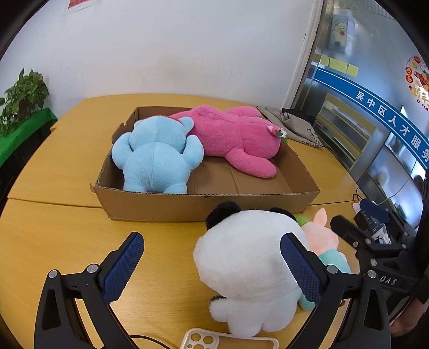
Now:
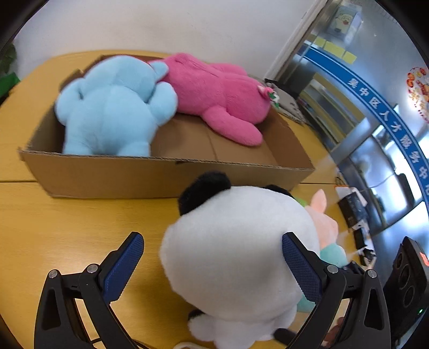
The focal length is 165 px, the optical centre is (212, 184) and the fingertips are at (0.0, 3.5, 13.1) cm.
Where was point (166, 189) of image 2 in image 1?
[199, 215]
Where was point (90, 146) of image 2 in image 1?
[144, 186]
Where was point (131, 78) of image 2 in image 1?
[168, 136]
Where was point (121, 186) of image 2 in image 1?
[167, 213]
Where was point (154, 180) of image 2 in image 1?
[190, 209]
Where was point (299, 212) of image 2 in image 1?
[284, 225]
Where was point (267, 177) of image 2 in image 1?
[275, 202]
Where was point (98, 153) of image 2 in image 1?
[150, 191]
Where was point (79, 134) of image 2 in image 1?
[136, 177]
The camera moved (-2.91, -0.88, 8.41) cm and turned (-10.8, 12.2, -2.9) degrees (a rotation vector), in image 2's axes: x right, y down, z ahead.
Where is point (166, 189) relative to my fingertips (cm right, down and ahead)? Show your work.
In image 1: (199, 215)
Lens distortion: small
With the camera's turn undone = (199, 215) rotated by (10.8, -12.2, 2.9) degrees = (162, 182)
Parallax in y = 182 - 189 = -7 px, too small to triangulate
Depth: about 19.6 cm
Right of the camera = (x - centre x) * depth / focal length = (166 - 212) * 19.6 / 165 = -5.5 cm
Down from the camera = (y - centre y) * depth / focal length = (189 - 184) * 19.6 / 165 = 0.6 cm
From the fingertips = (right, down, depth) - fingertips = (-5.5, 0.6, 19.6) - (0.0, 3.5, 13.1) = (-5.5, -2.9, 6.5) cm
Is that point where the fingertips would close? no
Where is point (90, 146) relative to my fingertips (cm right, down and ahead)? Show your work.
In image 1: (144, 186)
Lens distortion: too large to triangulate
Depth: about 14.7 cm
Right of the camera: about -14.0 cm
Down from the camera: about -4.4 cm
From the fingertips = (right, down, depth) - fingertips = (-14.0, -4.4, 14.7) - (0.0, 3.5, 13.1) = (-14.0, -7.9, 1.6) cm
Is that point where the fingertips would close? no
